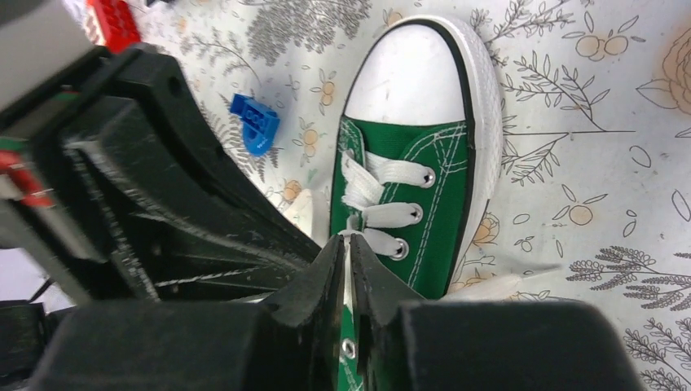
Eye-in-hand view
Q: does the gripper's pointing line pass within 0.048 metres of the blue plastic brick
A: no
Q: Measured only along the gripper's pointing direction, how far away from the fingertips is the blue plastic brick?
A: about 0.132 metres
